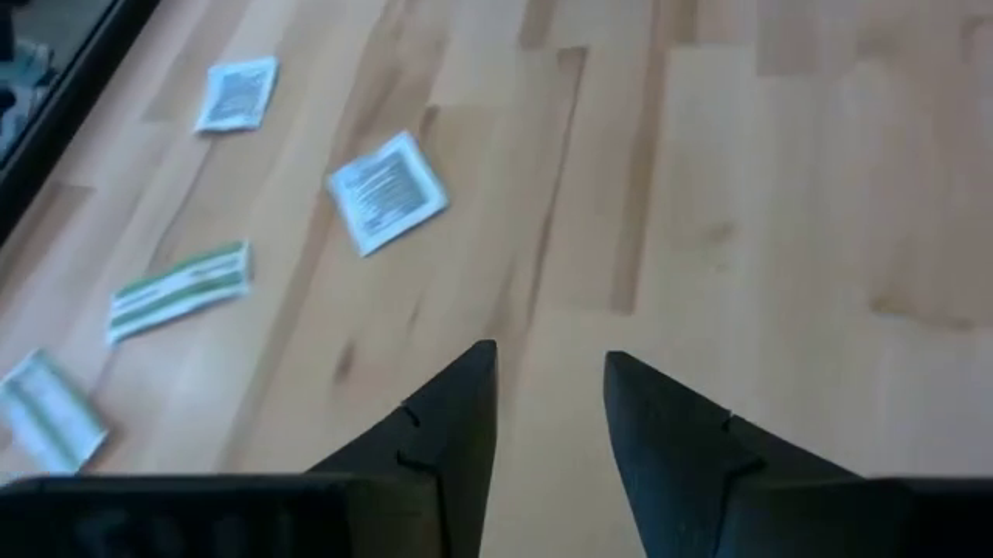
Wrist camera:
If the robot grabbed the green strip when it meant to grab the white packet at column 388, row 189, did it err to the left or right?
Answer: left
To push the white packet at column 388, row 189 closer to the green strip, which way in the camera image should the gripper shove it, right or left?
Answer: left
